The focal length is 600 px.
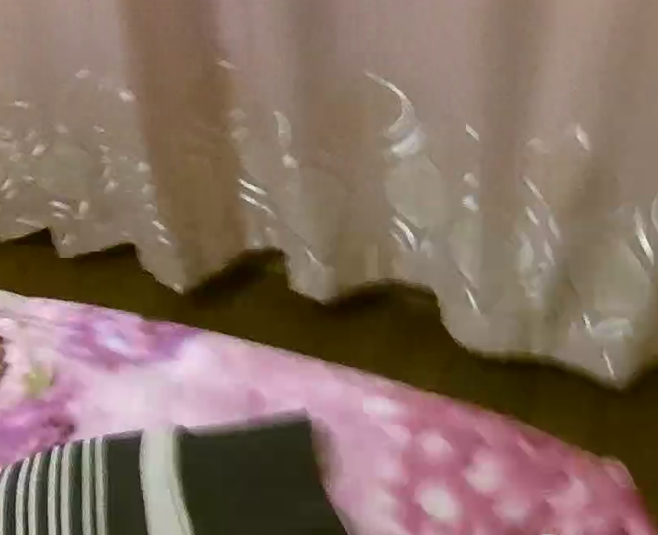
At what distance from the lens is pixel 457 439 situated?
0.26 m

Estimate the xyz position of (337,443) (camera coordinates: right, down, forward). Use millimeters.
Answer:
(4, 80, 266)

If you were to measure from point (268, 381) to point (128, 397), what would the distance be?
0.246 ft

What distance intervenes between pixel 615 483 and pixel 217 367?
20.7 centimetres

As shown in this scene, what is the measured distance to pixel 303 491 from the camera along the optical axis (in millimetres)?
242

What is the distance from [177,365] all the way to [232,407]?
1.71 inches

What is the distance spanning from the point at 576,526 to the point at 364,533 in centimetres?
9.3

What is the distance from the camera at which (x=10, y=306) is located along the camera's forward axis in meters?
0.36

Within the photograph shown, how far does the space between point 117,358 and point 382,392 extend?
14.7 centimetres

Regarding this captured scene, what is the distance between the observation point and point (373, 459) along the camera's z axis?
0.26m

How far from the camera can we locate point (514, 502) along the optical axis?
235 mm

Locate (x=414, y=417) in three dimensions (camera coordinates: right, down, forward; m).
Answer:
(0.040, 0.071, 0.275)

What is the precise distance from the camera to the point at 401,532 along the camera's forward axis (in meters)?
0.23

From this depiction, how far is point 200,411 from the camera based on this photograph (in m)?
0.28

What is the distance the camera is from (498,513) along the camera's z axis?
0.757 ft

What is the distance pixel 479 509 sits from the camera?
233 mm

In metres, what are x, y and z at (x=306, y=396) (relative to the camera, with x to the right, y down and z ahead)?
(-0.011, 0.063, 0.288)
